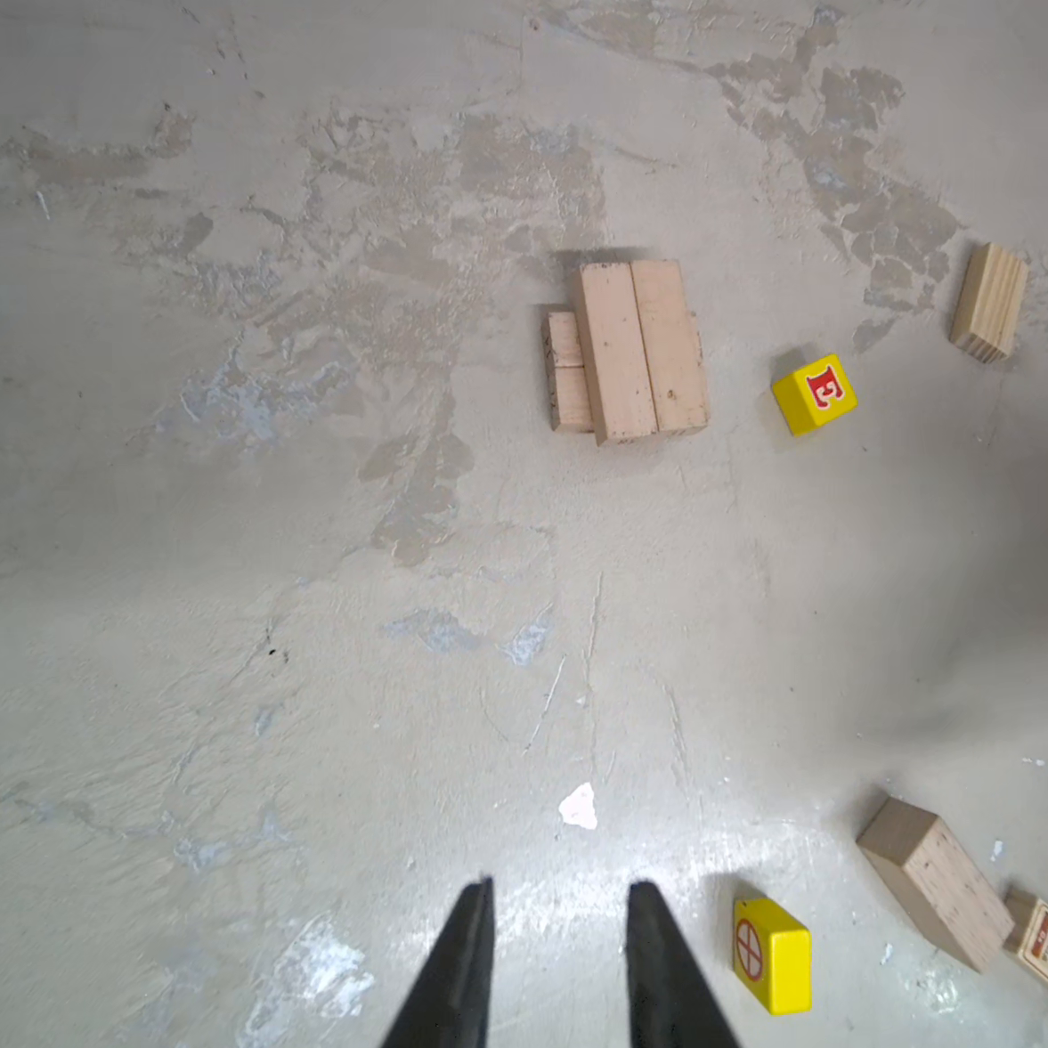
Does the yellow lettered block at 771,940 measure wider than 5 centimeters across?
nope
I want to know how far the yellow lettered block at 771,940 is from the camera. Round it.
~24 centimeters
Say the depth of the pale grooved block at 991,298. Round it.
~34 centimeters
